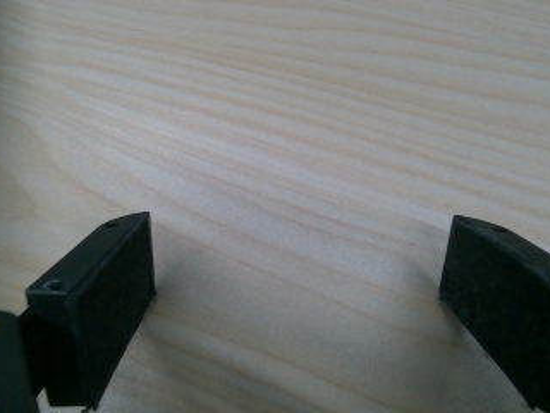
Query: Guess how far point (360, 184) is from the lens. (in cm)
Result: 12.0 centimeters.
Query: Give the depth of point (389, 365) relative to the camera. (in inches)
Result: 3.7 inches.
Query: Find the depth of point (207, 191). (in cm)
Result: 11.7 centimeters.
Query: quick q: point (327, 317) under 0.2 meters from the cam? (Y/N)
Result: Y.
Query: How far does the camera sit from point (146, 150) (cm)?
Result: 12.4 centimeters.
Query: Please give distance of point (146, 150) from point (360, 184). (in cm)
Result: 7.1 centimeters.
